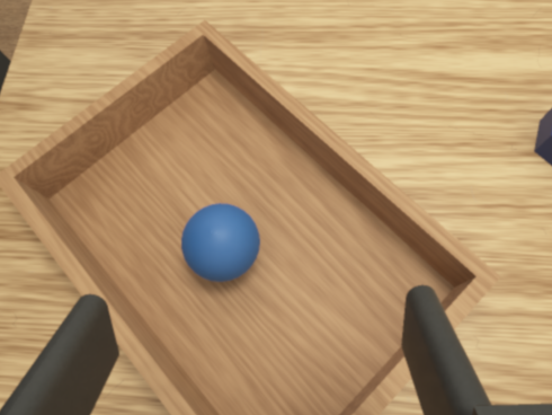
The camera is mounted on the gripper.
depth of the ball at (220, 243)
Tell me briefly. Estimated at 204 millimeters.
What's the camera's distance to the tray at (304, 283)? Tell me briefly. Somewhere near 233 millimeters.
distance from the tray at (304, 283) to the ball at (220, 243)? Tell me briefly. I get 56 millimeters.
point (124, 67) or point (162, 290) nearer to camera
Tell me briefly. Point (162, 290) is nearer.
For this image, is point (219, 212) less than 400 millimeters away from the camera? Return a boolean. True
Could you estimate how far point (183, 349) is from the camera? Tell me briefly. Somewhere near 228 millimeters.
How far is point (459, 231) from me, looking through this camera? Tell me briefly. The camera is 239 millimeters from point (459, 231).
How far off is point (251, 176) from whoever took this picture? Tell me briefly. 256 millimeters, roughly.
